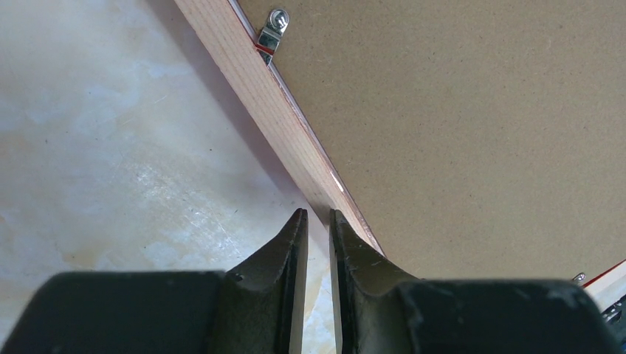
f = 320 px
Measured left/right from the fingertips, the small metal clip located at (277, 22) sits 1.7 centimetres left.
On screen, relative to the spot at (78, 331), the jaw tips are higher.
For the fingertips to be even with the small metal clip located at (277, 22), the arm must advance 4.8 centimetres.
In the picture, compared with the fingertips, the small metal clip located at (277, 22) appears higher.
